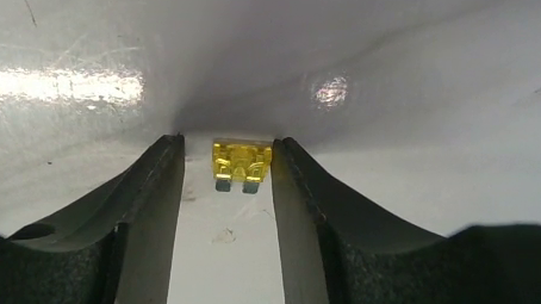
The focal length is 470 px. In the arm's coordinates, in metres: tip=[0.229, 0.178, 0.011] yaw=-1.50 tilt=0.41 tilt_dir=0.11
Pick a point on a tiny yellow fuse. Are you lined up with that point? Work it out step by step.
Tiny yellow fuse: pixel (238, 161)
Going straight down, the gripper lands at: (217, 146)
Gap right in the picture ≈ 0.007 m
Gap up in the picture ≈ -0.004 m
Picture right, in the arm's axes = (cos(yaw), sin(yaw)) = (cos(-1.50), sin(-1.50)) = (0.071, -0.997)
Picture up, in the arm's axes = (-sin(yaw), cos(yaw)) = (0.997, 0.071)
Move = gap right × picture right + gap up × picture up = 0.007 × (0.071, -0.997) + (-0.004) × (0.997, 0.071) = (-0.003, -0.007) m
Target = tip + move = (0.229, 0.178) + (-0.003, -0.007) = (0.226, 0.171) m
Distance to move = √((-0.003)² + (-0.007)²) = 0.008 m
Lined up (within 0.02 m)? 0.008 < 0.02, so yes
